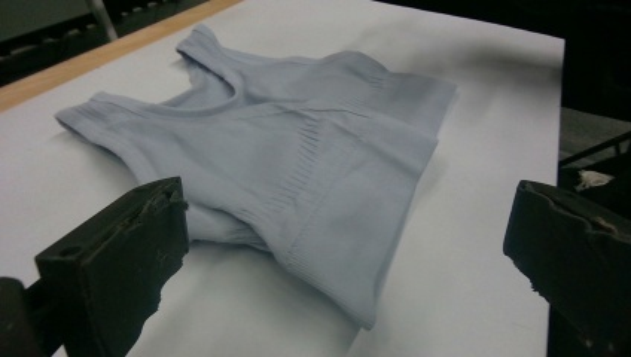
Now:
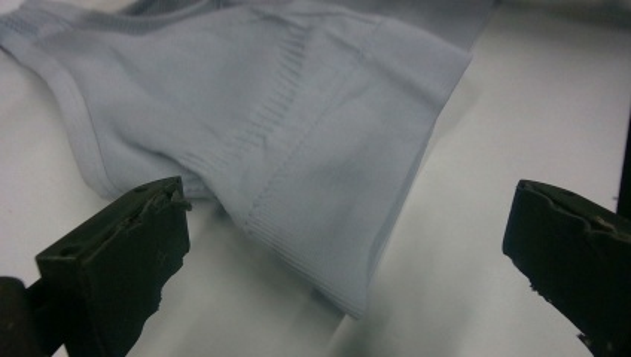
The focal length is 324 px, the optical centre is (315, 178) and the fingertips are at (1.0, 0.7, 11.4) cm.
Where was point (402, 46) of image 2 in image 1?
[388, 133]
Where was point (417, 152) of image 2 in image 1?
[404, 210]
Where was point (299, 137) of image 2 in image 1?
[319, 198]
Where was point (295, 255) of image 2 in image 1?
[323, 280]
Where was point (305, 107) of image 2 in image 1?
[321, 177]
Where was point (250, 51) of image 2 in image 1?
[277, 135]
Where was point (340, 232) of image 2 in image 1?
[353, 266]
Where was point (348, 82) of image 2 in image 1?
[351, 159]
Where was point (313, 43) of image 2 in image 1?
[323, 131]
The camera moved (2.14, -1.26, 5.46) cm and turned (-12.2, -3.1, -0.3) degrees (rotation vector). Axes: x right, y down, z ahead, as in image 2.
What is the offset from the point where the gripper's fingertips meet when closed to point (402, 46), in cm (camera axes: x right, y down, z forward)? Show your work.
Same point in image 1: (388, 133)
Lens distortion: small
Without the rotation = (388, 133) rotated by (12.2, 3.1, 0.3) degrees = (412, 59)
Parallax in y = 59 - 46 = 13 px
Pixels from centre = 59 - 178 = -119 px
Depth = (focal length * move down - pixels from centre * move ahead) / parallax = (324 * (-1.26) - (-119) * 5.46) / 13 = (-408.24 - (-649.74)) / 13 = 241.5 / 13 = 18.6 cm
Right of the camera = (x - centre x) * depth / focal length = (402 - 315) * 18.6 / 324 = 5.0 cm
Down from the camera = (y - centre y) * depth / focal length = (46 - 178) * 18.6 / 324 = -7.6 cm
From the fingertips = (right, down, depth) - fingertips = (5.0, -7.6, 18.6) - (1.0, 0.7, 11.4) = (4.0, -8.3, 7.2) cm
Between the fingers? no
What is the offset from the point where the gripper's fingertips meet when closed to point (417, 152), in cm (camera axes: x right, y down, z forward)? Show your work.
Same point in image 1: (404, 210)
Lens distortion: small
Without the rotation = (404, 210) rotated by (12.2, 3.1, 0.3) degrees = (423, 141)
Parallax in y = 141 - 152 = -11 px
Pixels from centre = 141 - 178 = -37 px
Depth = (focal length * move down - pixels from centre * move ahead) / parallax = (324 * (-1.26) - (-37) * 5.46) / (-11) = (-408.24 - (-202.02)) / (-11) = -206.22 / (-11) = 18.7 cm
Right of the camera = (x - centre x) * depth / focal length = (417 - 315) * 18.7 / 324 = 5.9 cm
Down from the camera = (y - centre y) * depth / focal length = (152 - 178) * 18.7 / 324 = -1.5 cm
From the fingertips = (right, down, depth) - fingertips = (5.9, -1.5, 18.7) - (1.0, 0.7, 11.4) = (4.9, -2.2, 7.3) cm
Between the fingers? no
